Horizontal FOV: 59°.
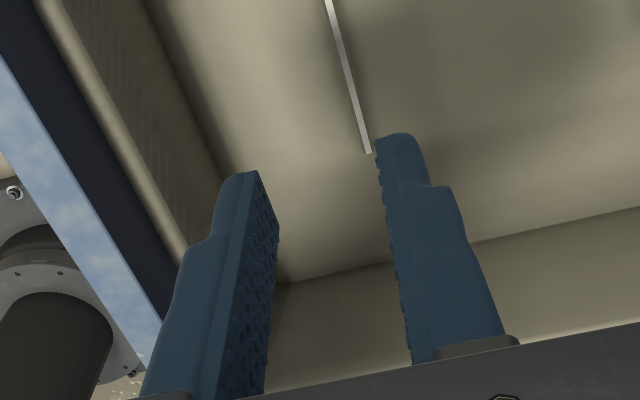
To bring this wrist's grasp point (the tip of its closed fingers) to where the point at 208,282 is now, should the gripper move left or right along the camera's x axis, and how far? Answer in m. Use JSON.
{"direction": "left", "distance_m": 0.024}

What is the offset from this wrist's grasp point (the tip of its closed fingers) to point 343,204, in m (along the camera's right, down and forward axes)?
(0.012, 0.007, 0.160)

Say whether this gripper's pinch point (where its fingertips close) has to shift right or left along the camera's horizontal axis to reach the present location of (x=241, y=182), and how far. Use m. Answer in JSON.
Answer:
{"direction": "left", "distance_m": 0.021}

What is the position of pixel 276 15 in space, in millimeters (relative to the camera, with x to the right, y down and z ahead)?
(-20, -84, 259)

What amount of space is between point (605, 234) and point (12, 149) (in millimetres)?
281

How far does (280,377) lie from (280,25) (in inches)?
6.75

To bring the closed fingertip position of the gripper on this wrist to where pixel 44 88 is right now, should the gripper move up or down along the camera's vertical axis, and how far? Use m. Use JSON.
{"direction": "up", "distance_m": 0.031}

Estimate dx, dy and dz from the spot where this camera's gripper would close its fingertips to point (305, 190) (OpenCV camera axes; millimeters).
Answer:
(-9, -1, 155)

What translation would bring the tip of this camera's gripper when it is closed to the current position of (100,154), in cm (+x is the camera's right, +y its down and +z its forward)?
(-7.9, -1.2, 4.7)

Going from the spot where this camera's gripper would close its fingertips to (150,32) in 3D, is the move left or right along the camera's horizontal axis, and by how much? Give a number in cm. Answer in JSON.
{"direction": "left", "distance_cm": 7.7}

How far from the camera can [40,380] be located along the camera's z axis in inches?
29.83

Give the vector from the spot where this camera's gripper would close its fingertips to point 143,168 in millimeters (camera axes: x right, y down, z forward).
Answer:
(-68, -8, 60)

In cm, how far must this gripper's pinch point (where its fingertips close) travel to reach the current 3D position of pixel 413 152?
3.0

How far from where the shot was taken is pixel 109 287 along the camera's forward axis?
0.207 meters

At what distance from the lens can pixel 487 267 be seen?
1.013ft

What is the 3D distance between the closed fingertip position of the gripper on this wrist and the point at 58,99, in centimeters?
9.5

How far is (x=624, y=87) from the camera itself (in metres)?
0.278

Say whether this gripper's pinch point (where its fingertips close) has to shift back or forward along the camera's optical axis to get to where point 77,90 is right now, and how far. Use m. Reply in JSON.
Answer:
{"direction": "forward", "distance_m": 0.042}

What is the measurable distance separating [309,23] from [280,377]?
17.3cm

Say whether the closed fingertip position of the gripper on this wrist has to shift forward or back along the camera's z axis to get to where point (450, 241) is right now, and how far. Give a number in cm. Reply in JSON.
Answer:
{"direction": "back", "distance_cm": 5.0}
